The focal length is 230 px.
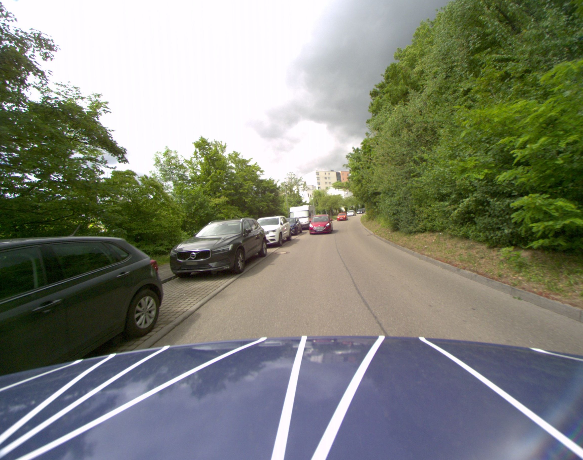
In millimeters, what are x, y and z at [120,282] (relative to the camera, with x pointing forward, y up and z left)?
(3058, -660, 2143)

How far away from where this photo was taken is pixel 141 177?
12368 millimetres

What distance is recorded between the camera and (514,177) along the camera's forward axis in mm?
4306

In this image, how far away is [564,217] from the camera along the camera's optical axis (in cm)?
316

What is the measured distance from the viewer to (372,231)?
1708 cm

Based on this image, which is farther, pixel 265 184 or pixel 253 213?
pixel 265 184

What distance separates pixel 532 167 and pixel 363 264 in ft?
16.0

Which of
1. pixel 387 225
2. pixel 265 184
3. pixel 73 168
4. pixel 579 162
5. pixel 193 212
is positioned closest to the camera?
pixel 579 162

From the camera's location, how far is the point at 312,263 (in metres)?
8.40

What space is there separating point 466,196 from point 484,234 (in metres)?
1.11

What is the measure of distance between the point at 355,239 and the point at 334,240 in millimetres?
1374

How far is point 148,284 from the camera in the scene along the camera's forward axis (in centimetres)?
348

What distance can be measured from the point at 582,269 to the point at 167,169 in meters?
23.2

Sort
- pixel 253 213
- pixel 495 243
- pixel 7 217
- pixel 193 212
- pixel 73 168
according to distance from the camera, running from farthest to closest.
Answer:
pixel 253 213
pixel 193 212
pixel 7 217
pixel 73 168
pixel 495 243

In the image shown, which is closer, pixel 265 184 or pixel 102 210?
pixel 102 210

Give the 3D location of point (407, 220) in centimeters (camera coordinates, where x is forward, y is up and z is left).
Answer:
(1021, 44, -535)

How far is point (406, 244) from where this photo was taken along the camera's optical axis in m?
9.39

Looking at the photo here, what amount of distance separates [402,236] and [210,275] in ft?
29.1

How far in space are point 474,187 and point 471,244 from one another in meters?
1.67

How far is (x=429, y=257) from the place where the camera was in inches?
278

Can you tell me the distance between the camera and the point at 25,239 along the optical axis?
9.55m

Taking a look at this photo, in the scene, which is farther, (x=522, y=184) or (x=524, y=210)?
(x=522, y=184)

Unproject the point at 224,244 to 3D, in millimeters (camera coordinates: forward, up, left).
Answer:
(6591, -392, 1857)
